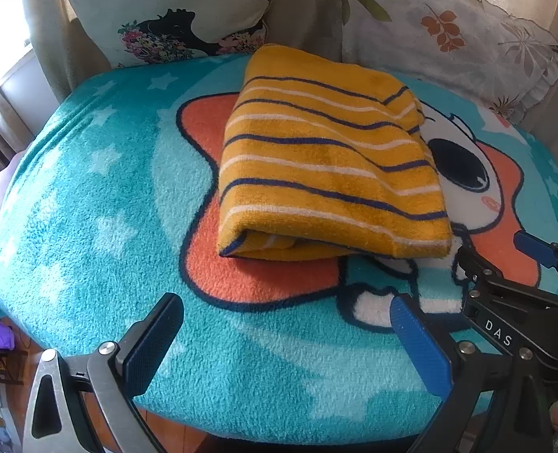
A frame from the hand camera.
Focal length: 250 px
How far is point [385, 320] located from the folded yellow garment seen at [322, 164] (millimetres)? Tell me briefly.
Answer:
That's roughly 138 mm.
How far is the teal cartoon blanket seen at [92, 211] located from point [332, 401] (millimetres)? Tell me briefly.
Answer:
That's roughly 305 mm.
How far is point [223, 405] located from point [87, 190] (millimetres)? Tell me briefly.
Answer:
That's roughly 279 mm.
